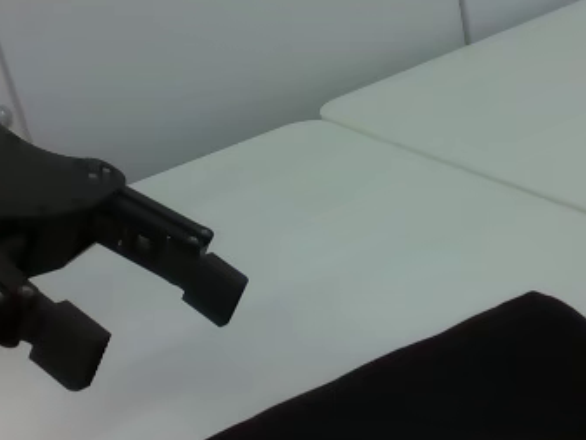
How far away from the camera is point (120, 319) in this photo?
58.8cm

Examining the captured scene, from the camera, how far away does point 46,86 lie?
770mm

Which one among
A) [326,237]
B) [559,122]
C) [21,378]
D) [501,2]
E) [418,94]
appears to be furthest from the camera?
[501,2]

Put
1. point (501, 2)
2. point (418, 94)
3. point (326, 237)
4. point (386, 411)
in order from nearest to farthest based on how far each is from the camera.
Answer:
point (386, 411), point (326, 237), point (418, 94), point (501, 2)

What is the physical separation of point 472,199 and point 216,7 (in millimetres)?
290

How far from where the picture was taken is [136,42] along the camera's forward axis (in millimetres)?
792

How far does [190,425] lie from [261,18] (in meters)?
0.434

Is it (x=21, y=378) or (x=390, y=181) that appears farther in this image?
(x=390, y=181)

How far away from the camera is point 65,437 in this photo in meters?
0.495

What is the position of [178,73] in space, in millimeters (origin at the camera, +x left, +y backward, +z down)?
(90, -815, -114)

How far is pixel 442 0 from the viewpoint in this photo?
0.905m

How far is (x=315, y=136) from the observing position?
79.0 centimetres

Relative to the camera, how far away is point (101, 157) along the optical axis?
2.643ft

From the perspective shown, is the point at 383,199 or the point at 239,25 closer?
the point at 383,199

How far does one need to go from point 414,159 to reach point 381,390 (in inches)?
10.58

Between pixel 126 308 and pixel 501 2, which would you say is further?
pixel 501 2

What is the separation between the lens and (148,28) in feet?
2.602

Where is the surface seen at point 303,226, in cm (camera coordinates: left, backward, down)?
(-0.6, -64.8, 0.4)

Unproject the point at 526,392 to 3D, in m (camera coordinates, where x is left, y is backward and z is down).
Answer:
(-0.098, -0.448, 0.072)

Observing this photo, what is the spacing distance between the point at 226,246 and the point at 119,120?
20.5 centimetres

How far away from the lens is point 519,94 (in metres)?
0.777

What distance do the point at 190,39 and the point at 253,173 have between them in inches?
5.28

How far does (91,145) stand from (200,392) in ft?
1.126
